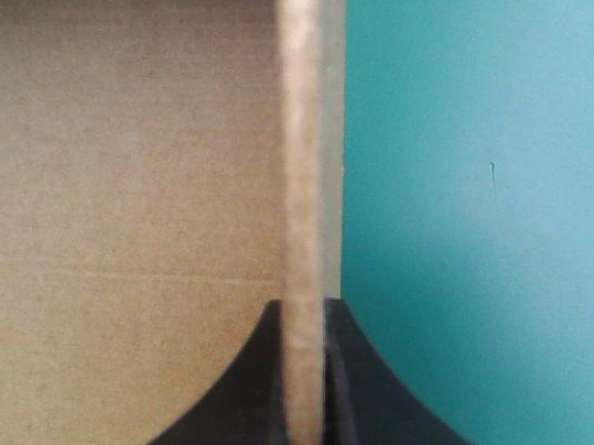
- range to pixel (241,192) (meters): 0.172
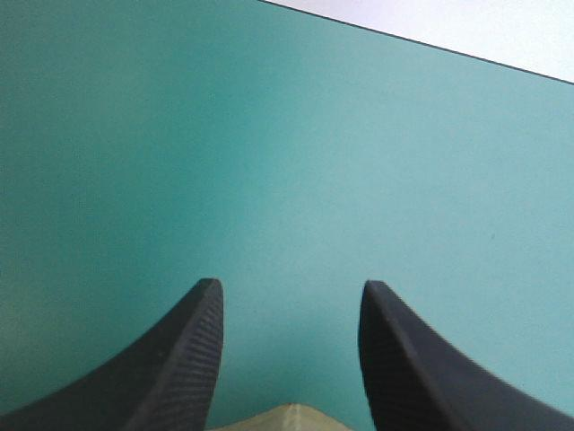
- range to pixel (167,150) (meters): 0.345
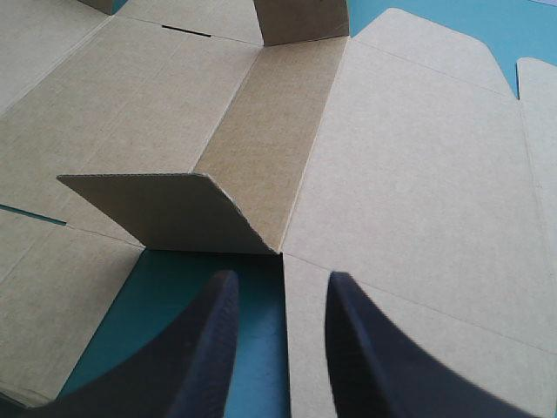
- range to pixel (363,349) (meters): 0.081
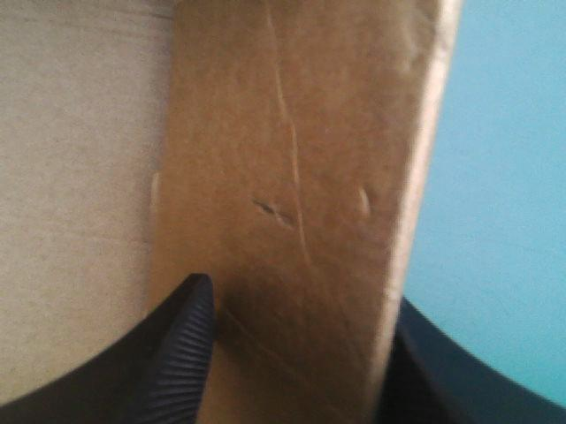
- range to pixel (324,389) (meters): 0.097
